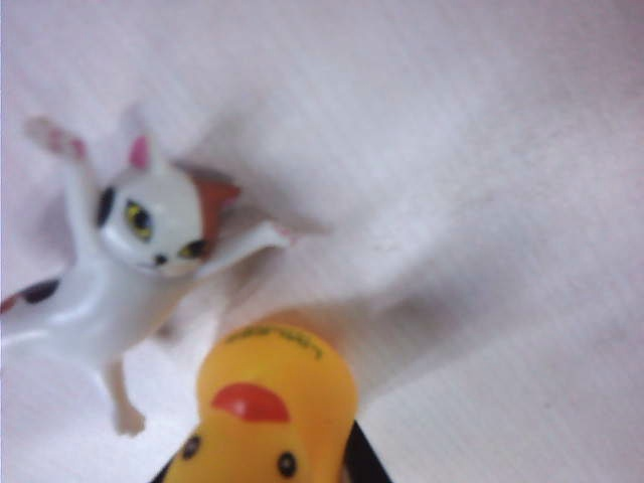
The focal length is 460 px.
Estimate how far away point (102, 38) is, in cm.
7.6
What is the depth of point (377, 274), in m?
0.093
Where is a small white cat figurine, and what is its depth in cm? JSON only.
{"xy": [132, 262], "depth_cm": 7.2}
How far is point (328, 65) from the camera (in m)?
0.076
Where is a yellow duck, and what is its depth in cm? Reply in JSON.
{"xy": [267, 413], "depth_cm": 7.1}
